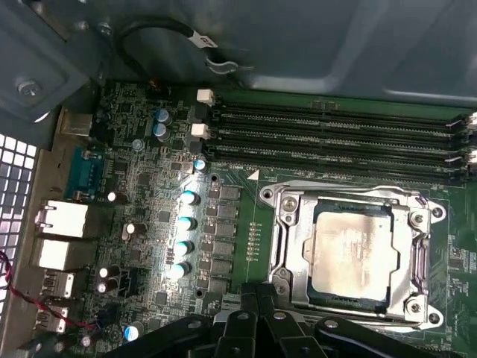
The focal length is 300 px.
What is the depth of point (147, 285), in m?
0.171
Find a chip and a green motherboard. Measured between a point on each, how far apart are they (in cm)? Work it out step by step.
Chip: at (229, 193), depth ~ 17.2 cm
Green motherboard: at (153, 173), depth ~ 18.0 cm
Gap across the image ~ 4.8 cm
Depth gap = 18.0 - 17.2 = 0.8 cm
Distance = sqrt(gap across the image**2 + depth gap**2) = sqrt(4.8**2 + 0.8**2) = 4.9 cm
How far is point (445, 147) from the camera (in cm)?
16.5
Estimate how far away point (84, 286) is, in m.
0.167
